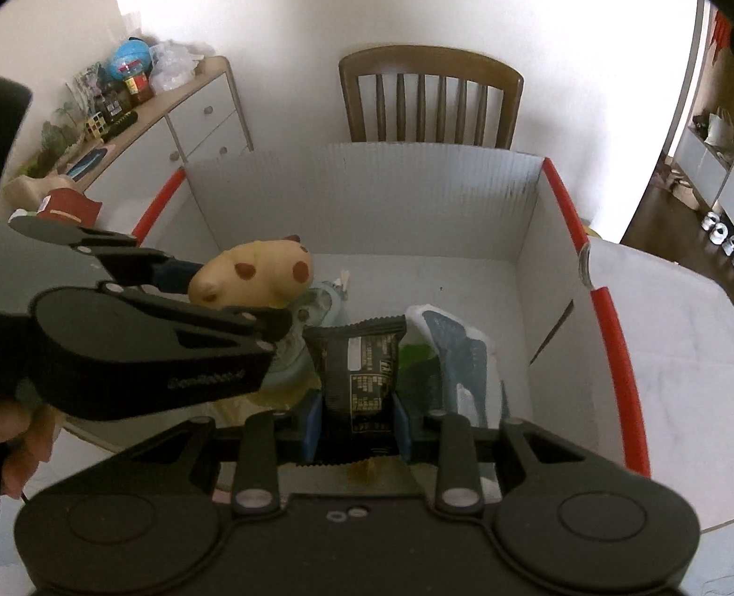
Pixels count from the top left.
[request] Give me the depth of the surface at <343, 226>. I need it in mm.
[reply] Around 277 millimetres.
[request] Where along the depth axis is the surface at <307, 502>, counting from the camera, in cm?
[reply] 5.4 centimetres or so.
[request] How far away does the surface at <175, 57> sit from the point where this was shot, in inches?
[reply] The depth is 26.8 inches.
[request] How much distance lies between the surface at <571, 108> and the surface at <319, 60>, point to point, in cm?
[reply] The distance is about 68.0 centimetres.
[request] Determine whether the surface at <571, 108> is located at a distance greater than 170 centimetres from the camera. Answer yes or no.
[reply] no
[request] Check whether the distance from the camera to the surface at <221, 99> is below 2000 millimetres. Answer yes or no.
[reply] yes
